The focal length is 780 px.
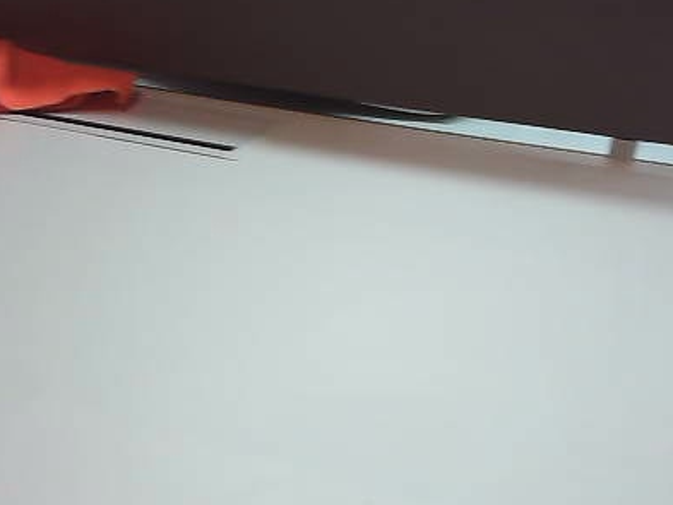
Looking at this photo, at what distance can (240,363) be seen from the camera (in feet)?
1.305

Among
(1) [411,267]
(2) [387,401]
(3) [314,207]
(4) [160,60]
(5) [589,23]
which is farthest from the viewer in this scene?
(4) [160,60]

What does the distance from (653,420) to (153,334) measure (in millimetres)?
259

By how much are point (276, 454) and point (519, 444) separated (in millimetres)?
110

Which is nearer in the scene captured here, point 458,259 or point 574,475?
point 574,475

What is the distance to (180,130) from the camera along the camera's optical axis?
0.729 metres

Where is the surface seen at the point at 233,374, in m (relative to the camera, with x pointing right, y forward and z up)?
(-0.052, 0.390, -0.061)

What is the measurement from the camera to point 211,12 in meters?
0.770

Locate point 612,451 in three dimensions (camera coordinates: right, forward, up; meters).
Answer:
(0.125, 0.345, -0.090)

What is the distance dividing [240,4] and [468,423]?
0.527m

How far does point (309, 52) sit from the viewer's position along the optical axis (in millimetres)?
752

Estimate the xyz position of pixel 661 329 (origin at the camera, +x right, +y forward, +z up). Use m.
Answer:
(0.186, 0.440, -0.044)

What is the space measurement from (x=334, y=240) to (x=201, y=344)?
151 mm

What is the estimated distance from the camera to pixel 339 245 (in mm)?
525

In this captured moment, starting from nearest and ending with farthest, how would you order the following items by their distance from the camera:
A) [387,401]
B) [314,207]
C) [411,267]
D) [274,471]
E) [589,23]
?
[274,471]
[387,401]
[411,267]
[314,207]
[589,23]

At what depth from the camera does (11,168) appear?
63.2 cm

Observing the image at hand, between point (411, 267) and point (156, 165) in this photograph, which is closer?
point (411, 267)

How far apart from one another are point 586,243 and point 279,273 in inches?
8.52

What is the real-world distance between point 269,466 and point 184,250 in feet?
0.704

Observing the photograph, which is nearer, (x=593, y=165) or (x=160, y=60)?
(x=593, y=165)

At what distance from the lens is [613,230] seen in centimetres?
56.1

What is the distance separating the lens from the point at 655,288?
482mm

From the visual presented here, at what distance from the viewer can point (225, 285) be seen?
1.548 ft
